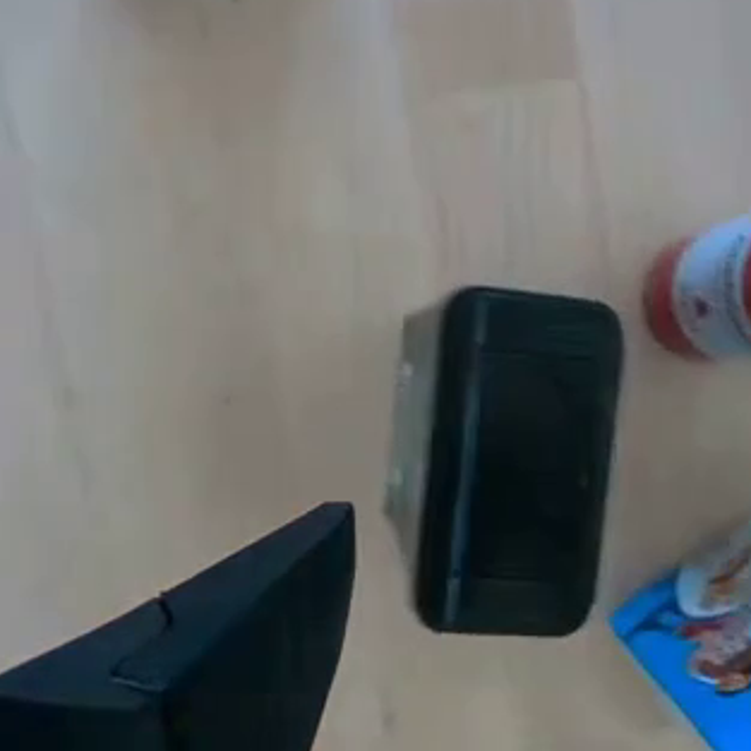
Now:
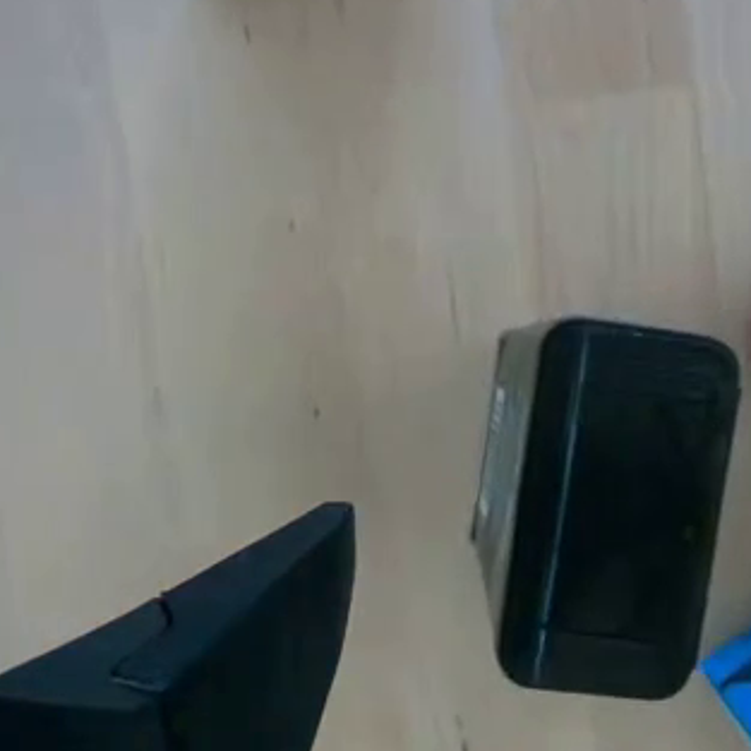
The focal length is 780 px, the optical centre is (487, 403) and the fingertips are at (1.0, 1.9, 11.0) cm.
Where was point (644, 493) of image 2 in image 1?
[541, 444]
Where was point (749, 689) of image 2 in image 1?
[653, 637]
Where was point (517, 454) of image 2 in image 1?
[424, 416]
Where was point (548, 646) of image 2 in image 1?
[461, 594]
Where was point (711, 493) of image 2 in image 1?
[601, 442]
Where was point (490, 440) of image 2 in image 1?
[399, 413]
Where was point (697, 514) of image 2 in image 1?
[589, 462]
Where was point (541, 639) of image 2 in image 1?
[452, 587]
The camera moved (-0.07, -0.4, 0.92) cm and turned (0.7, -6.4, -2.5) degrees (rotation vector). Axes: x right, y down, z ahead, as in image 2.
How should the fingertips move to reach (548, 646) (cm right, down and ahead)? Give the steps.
In image 1: (461, 594)
Lens distortion: small
With the camera's turn undone = (461, 594) rotated by (-0.7, 6.4, 2.5) degrees = (540, 605)
Shift in y = 605 − 646 = -41 px
Pixels from centre = 605 − 403 = 202 px
Depth = (focal length × move down − pixels from centre × move ahead) / shift = (780 × (-0.4) − 202 × 0.92) / (-41) = (-312 − 185.84) / (-41) = -497.84 / (-41) = 12.1 cm
Right of the camera = (x − centre x) × depth / focal length = (548 − 487) × 12.1 / 780 = 0.9 cm
Down from the camera = (y − centre y) × depth / focal length = (646 − 403) × 12.1 / 780 = 3.8 cm
From the fingertips = (right, down, depth) − fingertips = (0.9, 3.8, 12.1) − (1.0, 1.9, 11.0) = (-0.1, 1.9, 1.1) cm
Between the fingers? no
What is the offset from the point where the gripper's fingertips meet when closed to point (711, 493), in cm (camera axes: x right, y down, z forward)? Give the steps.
In image 1: (601, 442)
Lens distortion: small
With the camera's turn undone = (601, 442) rotated by (-0.7, 6.4, 2.5) degrees = (690, 460)
Shift in y = 460 − 493 = -33 px
Pixels from centre = 460 − 403 = 57 px
Depth = (focal length × move down − pixels from centre × move ahead) / shift = (780 × (-0.4) − 57 × 0.92) / (-33) = (-312 − 52.44) / (-33) = -364.44 / (-33) = 11.0 cm
Right of the camera = (x − centre x) × depth / focal length = (711 − 487) × 11.0 / 780 = 3.2 cm
Down from the camera = (y − centre y) × depth / focal length = (493 − 403) × 11.0 / 780 = 1.3 cm
From the fingertips = (right, down, depth) − fingertips = (3.2, 1.3, 11.0) − (1.0, 1.9, 11.0) = (2.2, -0.6, 0.0) cm
Between the fingers? maybe
